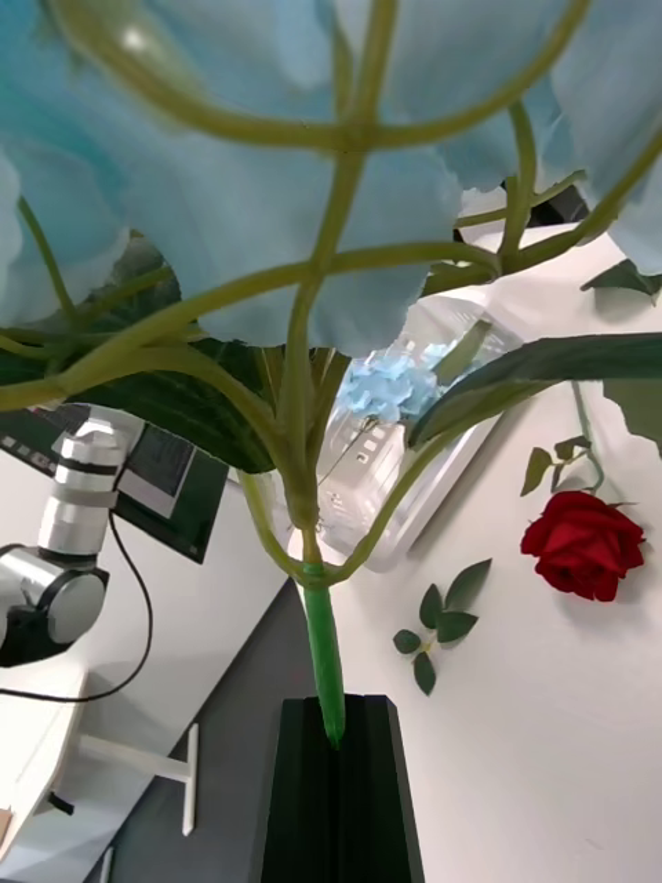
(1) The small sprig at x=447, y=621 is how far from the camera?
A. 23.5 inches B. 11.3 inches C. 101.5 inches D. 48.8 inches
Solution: A
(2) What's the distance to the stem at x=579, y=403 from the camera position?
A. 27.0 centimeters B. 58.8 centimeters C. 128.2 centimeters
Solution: B
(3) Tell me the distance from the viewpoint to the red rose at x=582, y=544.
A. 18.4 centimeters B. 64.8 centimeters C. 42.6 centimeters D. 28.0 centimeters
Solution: C
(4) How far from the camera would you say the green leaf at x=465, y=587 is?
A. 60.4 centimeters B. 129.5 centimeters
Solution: A
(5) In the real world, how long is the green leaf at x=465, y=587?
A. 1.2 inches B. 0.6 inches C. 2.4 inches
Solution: C
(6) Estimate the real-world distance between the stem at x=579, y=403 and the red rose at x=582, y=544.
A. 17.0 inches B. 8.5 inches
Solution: B
